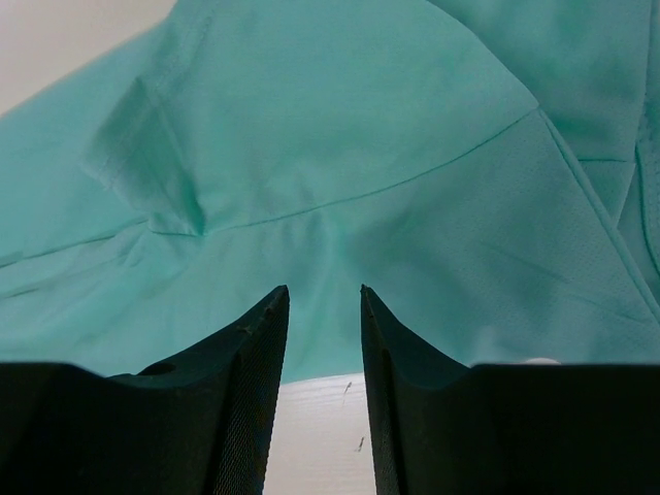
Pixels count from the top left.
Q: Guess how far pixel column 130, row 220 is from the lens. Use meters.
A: 0.222
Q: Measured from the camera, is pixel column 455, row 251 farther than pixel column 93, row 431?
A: yep
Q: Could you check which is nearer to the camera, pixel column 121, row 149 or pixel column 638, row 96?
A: pixel column 638, row 96
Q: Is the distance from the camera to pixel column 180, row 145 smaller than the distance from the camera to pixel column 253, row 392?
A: nope
